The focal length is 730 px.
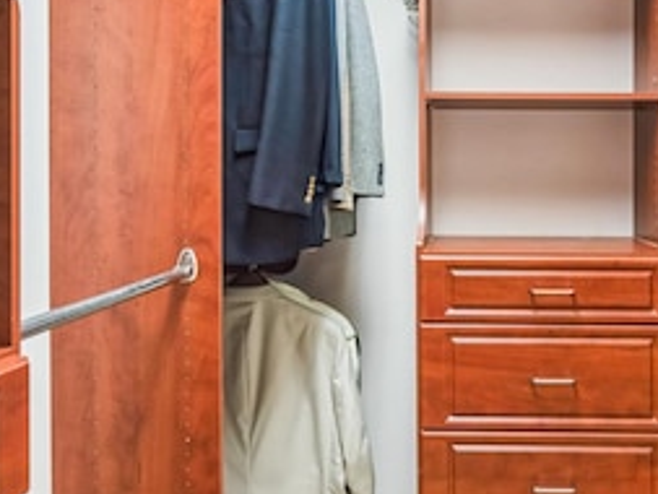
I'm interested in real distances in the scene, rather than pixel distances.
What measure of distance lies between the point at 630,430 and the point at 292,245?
0.91 meters

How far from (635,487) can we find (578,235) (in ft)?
2.45

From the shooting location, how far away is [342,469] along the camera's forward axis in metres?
2.00

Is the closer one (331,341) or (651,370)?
(651,370)

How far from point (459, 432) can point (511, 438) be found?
124 mm

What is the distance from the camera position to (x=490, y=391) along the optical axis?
1.74 m

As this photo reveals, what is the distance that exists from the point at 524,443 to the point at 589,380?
22 cm

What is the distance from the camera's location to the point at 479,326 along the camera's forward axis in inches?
68.3

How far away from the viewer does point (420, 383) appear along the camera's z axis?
5.80ft

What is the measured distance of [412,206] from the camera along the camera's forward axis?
7.29 ft

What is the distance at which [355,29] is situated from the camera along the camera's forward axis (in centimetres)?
185

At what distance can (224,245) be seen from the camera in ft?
5.61

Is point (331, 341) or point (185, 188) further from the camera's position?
point (331, 341)

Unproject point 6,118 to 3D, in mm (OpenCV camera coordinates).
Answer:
(-349, -147, 866)

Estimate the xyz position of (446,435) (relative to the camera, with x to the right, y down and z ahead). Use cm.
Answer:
(29, 45, 176)

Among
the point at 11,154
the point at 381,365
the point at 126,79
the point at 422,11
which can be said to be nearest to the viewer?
the point at 11,154

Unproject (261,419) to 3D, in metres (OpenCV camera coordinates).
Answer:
(-0.16, 0.45, 2.02)

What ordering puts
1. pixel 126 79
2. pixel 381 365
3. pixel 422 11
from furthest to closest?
pixel 381 365 → pixel 422 11 → pixel 126 79

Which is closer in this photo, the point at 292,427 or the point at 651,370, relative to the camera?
the point at 651,370

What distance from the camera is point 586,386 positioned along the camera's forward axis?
5.55 ft

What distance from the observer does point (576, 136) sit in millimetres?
2105

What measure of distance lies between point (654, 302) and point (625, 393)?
23 centimetres

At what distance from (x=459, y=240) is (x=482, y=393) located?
48cm
